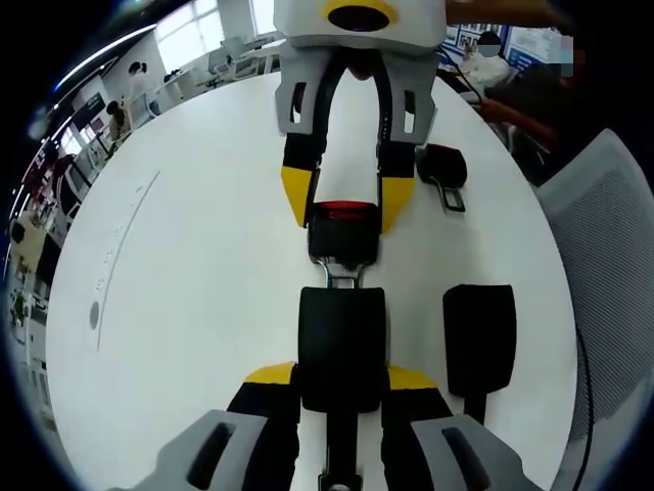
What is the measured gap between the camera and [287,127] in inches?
4.69

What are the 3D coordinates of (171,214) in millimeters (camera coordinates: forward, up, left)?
(201, 56, 199)

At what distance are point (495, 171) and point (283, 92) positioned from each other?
26.7 cm

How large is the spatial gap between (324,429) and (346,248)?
0.130 meters

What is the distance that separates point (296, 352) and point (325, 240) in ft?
0.266

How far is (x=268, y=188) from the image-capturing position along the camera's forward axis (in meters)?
0.202

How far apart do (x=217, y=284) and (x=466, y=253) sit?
0.216 m

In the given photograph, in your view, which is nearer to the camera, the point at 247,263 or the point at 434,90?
the point at 247,263

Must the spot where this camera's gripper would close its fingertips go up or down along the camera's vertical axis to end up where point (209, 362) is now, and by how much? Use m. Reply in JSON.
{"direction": "down", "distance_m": 0.021}

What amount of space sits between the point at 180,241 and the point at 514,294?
332 mm

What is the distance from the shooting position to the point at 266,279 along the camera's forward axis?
0.533 feet

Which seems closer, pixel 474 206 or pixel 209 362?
pixel 209 362

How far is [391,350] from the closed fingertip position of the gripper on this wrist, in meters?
0.042

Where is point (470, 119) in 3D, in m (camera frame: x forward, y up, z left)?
(0.275, 0.260, -0.246)

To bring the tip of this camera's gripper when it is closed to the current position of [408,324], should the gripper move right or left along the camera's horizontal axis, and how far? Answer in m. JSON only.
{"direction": "right", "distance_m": 0.048}

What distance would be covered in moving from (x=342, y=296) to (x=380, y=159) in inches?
3.57

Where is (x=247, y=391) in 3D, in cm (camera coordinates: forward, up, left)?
(7.5, -5.6, 3.8)

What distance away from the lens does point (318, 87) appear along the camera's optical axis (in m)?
0.103

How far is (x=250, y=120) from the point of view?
277 mm

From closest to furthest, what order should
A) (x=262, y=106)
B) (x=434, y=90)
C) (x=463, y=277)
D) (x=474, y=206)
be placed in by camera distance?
(x=463, y=277) < (x=474, y=206) < (x=262, y=106) < (x=434, y=90)

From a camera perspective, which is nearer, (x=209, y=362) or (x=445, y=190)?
(x=209, y=362)

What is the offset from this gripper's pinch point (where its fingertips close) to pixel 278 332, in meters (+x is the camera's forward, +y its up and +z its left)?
(0.030, 0.007, 0.045)

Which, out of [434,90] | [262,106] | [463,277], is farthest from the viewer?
[434,90]

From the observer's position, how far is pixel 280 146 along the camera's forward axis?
23.3 centimetres

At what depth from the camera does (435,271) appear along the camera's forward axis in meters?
0.160

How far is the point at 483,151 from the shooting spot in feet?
0.750

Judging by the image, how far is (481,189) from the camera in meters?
0.196
